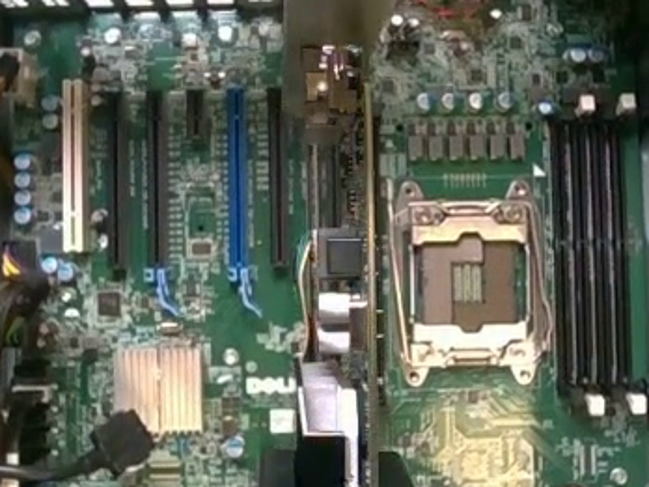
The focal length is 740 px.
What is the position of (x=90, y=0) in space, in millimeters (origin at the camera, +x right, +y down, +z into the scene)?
(-118, -122, 354)

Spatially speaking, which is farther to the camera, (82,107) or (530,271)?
(530,271)

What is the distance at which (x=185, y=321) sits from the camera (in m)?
0.373

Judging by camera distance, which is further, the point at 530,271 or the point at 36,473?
the point at 530,271

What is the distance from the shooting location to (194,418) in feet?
1.209

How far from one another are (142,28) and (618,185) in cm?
25.7

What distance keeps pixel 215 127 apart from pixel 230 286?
3.21 inches

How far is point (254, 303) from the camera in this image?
0.374 meters

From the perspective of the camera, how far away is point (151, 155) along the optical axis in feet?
1.198

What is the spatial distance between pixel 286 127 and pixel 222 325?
10.6 centimetres

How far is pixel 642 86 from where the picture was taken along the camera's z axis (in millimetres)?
381

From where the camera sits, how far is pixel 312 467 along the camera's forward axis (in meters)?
0.132

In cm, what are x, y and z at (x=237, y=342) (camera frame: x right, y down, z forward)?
(-4.5, 5.0, 37.5)

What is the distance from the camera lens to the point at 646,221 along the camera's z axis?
38.4 cm

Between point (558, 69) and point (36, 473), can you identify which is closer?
point (36, 473)

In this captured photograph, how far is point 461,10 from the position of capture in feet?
1.236

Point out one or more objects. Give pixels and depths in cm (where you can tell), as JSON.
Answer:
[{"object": "gpu", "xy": [340, 303]}, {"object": "CPU socket", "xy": [463, 284], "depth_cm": 37.9}]

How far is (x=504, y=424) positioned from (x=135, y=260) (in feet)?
0.672
